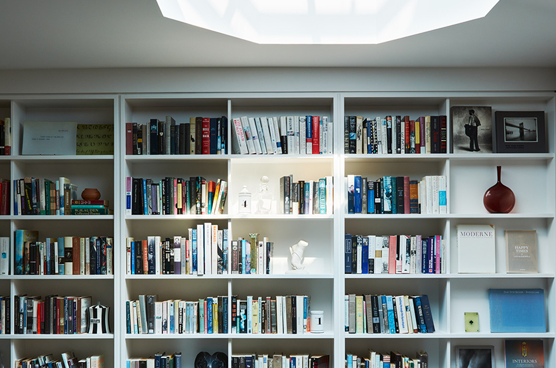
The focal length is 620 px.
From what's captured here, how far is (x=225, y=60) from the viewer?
418 cm

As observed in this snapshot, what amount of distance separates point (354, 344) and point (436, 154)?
149 centimetres

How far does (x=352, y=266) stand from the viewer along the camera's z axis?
14.0ft

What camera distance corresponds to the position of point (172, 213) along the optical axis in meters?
4.31

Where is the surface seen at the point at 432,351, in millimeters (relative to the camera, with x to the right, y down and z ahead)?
(1143, 1240, 4476)

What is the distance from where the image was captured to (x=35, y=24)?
351 cm

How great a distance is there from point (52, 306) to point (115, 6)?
83.9 inches

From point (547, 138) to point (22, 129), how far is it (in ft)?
12.3

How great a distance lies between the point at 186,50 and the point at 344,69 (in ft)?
3.65

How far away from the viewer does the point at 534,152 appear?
4415 millimetres

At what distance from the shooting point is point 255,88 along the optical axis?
4.36 m

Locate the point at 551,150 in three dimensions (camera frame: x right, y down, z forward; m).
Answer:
(1.91, -0.22, 4.42)

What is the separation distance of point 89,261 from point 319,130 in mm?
1856

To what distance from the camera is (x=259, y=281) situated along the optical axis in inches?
178

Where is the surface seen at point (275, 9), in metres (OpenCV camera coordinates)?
(-0.02, -1.05, 3.88)

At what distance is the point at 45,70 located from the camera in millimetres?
4351

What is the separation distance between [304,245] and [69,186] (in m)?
1.75

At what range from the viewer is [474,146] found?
4.44 meters
